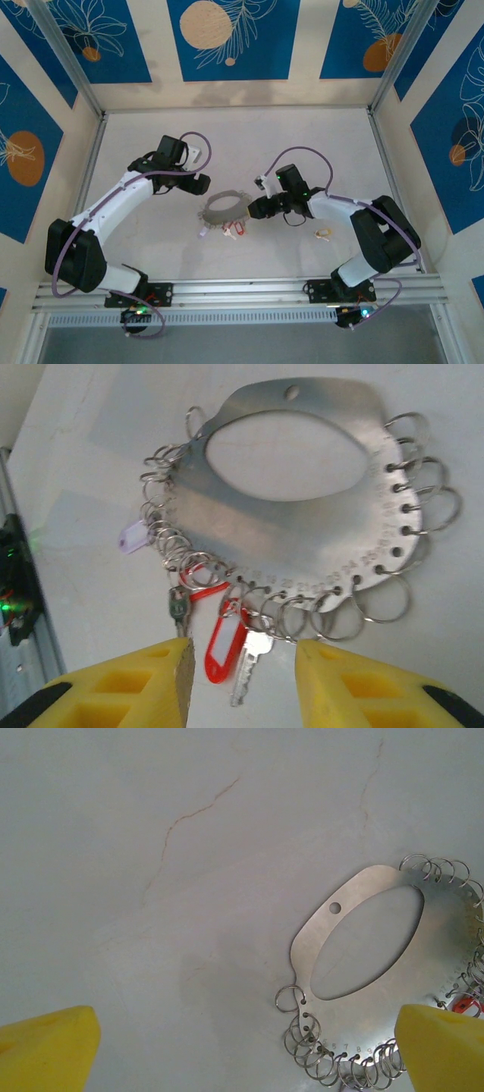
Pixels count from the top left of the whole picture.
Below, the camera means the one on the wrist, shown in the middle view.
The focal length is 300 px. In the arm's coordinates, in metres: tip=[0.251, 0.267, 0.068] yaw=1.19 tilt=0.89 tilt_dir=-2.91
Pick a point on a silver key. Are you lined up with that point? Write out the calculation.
Silver key: pixel (253, 656)
Where the gripper would land if lowered straight down: (314, 640)
Error right in the image: about -0.035 m
Error up in the image: about -0.010 m
Image right, in the arm's axes = (cos(yaw), sin(yaw)) = (cos(1.19), sin(1.19)) = (0.372, 0.928)
Image up, in the arm's axes = (-sin(yaw), cos(yaw)) = (-0.928, 0.372)
Move = error right * image right + error up * image up = -0.035 * (0.372, 0.928) + (-0.010) * (-0.928, 0.372) = (-0.004, -0.036) m
Goal = tip + move = (0.251, 0.267) + (-0.004, -0.036) = (0.247, 0.231) m
Distance to move = sqrt((-0.004)^2 + (-0.036)^2) = 0.036 m
Lined up (within 0.02 m)? 0.036 >= 0.02, so no
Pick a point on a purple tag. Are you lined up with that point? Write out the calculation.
Purple tag: pixel (133, 536)
Where the gripper would land if lowered straight down: (314, 640)
Error right in the image: about -0.149 m
Error up in the image: about 0.072 m
Image right, in the arm's axes = (cos(yaw), sin(yaw)) = (cos(1.19), sin(1.19)) = (0.372, 0.928)
Image up, in the arm's axes = (-sin(yaw), cos(yaw)) = (-0.928, 0.372)
Move = error right * image right + error up * image up = -0.149 * (0.372, 0.928) + 0.072 * (-0.928, 0.372) = (-0.122, -0.111) m
Goal = tip + move = (0.251, 0.267) + (-0.122, -0.111) = (0.129, 0.156) m
Distance to move = sqrt((-0.122)^2 + (-0.111)^2) = 0.165 m
Lined up (within 0.02 m)? 0.165 >= 0.02, so no
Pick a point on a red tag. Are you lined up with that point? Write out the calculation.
Red tag: pixel (224, 646)
Where the gripper would land if lowered straight down: (314, 640)
Error right in the image: about -0.053 m
Error up in the image: about -0.006 m
Image right, in the arm's axes = (cos(yaw), sin(yaw)) = (cos(1.19), sin(1.19)) = (0.372, 0.928)
Image up, in the arm's axes = (-sin(yaw), cos(yaw)) = (-0.928, 0.372)
Move = error right * image right + error up * image up = -0.053 * (0.372, 0.928) + (-0.006) * (-0.928, 0.372) = (-0.014, -0.051) m
Goal = tip + move = (0.251, 0.267) + (-0.014, -0.051) = (0.237, 0.216) m
Distance to move = sqrt((-0.014)^2 + (-0.051)^2) = 0.053 m
Lined up (within 0.02 m)? 0.053 >= 0.02, so no
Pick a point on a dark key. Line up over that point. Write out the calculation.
Dark key: pixel (179, 607)
Where the gripper would land if lowered straight down: (314, 640)
Error right in the image: about -0.089 m
Error up in the image: about 0.016 m
Image right, in the arm's axes = (cos(yaw), sin(yaw)) = (cos(1.19), sin(1.19)) = (0.372, 0.928)
Image up, in the arm's axes = (-sin(yaw), cos(yaw)) = (-0.928, 0.372)
Move = error right * image right + error up * image up = -0.089 * (0.372, 0.928) + 0.016 * (-0.928, 0.372) = (-0.048, -0.077) m
Goal = tip + move = (0.251, 0.267) + (-0.048, -0.077) = (0.203, 0.190) m
Distance to move = sqrt((-0.048)^2 + (-0.077)^2) = 0.091 m
Lined up to begin with (within 0.02 m)? 0.091 >= 0.02, so no
